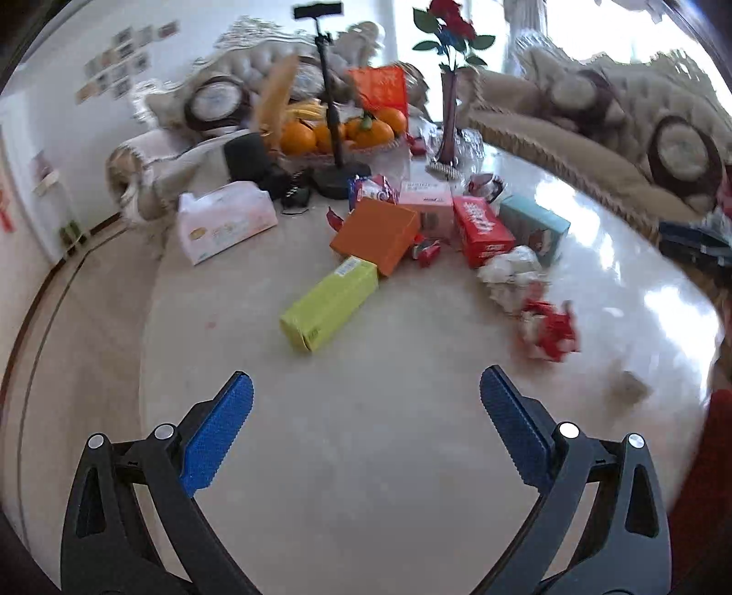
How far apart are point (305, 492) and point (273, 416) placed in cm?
6.3

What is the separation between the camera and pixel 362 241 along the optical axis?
278 millimetres

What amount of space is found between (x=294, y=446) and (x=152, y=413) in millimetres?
146

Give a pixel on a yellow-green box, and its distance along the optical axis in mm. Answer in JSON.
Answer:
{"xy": [329, 303], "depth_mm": 226}

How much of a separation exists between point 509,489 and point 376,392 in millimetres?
119

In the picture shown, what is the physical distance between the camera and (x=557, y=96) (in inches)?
36.51

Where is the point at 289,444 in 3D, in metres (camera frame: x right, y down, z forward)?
(-0.053, 0.102, 0.173)

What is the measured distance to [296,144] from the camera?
0.465 meters

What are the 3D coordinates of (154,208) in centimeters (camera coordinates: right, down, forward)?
(-102.1, -43.4, 103.4)

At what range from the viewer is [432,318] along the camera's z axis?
24.0cm

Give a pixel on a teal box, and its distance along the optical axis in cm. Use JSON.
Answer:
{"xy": [535, 227], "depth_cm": 26.1}

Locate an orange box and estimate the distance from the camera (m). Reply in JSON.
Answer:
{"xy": [374, 236], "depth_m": 0.274}

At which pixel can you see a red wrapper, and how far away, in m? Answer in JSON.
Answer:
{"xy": [547, 329], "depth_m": 0.182}

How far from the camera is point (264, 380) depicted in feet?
0.691

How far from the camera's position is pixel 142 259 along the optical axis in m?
1.435

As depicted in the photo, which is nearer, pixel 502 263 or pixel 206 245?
pixel 502 263

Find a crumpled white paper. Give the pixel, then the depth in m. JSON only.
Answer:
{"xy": [510, 273], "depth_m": 0.220}

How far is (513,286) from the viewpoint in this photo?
0.218m

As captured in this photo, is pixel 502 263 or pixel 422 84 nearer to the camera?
pixel 502 263

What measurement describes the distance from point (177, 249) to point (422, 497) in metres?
0.461

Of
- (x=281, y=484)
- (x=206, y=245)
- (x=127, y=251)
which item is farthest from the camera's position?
(x=127, y=251)

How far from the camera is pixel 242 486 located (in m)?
0.149

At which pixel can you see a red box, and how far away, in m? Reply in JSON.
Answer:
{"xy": [482, 230], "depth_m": 0.267}
